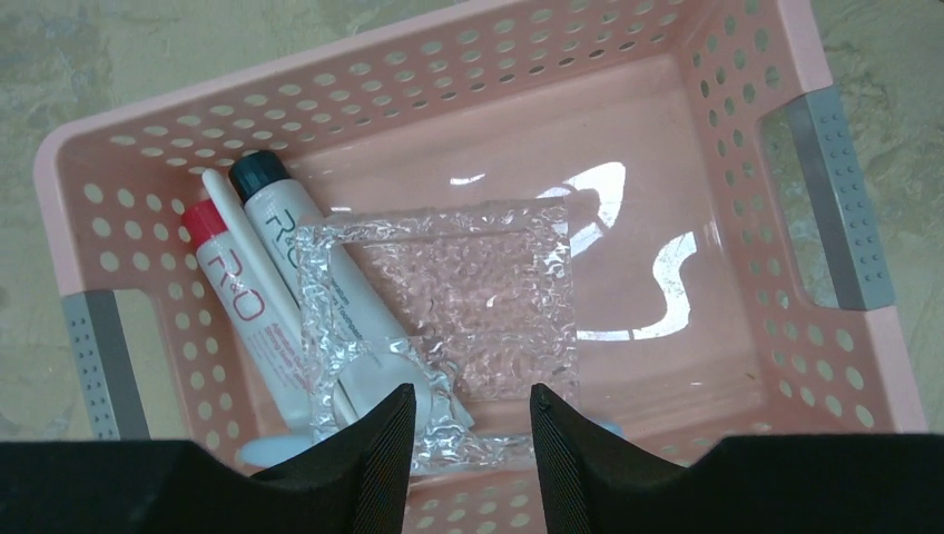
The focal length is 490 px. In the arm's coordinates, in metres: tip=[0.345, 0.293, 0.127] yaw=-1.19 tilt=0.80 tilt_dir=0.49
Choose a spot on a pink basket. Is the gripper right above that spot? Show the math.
Pink basket: at (502, 99)
Spot straight below the gripper: (482, 376)
Error right in the image ≈ 0.004 m
Error up in the image ≈ 0.133 m
Image right, in the arm's axes = (cos(yaw), sin(yaw)) = (cos(-1.19), sin(-1.19)) = (0.372, -0.928)
Image up, in the arm's axes = (-sin(yaw), cos(yaw)) = (0.928, 0.372)
Move = error right × image right + error up × image up = 0.004 × (0.372, -0.928) + 0.133 × (0.928, 0.372) = (0.125, 0.046) m
Goal = tip + move = (0.345, 0.293) + (0.125, 0.046) = (0.470, 0.339) m
Length of the move = √(0.125² + 0.046²) = 0.133 m
Lined up (within 0.02 m)? 0.133 ≥ 0.02, so no
